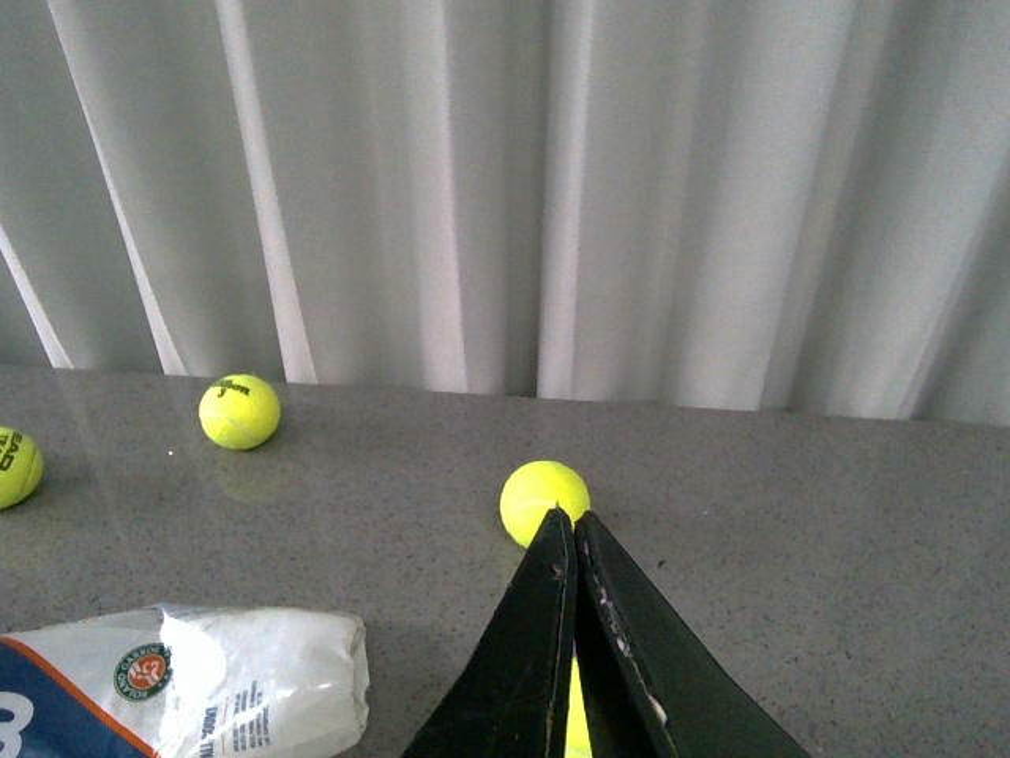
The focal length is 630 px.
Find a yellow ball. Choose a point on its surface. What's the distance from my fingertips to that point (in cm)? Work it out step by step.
Where the fingertips would meet: pixel (555, 528), depth ≈ 10.0 cm
Yellow ball: pixel (19, 454), depth ≈ 51.1 cm
Forward = object depth - fingertip depth = 51.1 - 10.0 = 41.1 cm
Right of the fingertips ≈ -40.7 cm
Down from the fingertips ≈ 3.3 cm
Straight-line distance = √(forward² + right² + down²) = √(41.1² + (-40.7)² + 3.3²) = 57.9 cm
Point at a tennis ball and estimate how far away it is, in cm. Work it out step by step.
Pixel: (240, 406)
Edge pixels: (212, 439), (268, 383)
Apparent size = √((268 - 212)² + (439 - 383)²) = 79 px
Actual size ≈ 6.9 cm
Depth = focal length · actual size / apparent size = 630 · 6.9 / 79 = 55.0 cm
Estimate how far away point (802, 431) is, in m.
0.629
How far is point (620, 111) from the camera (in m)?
0.521
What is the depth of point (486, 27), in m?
0.501
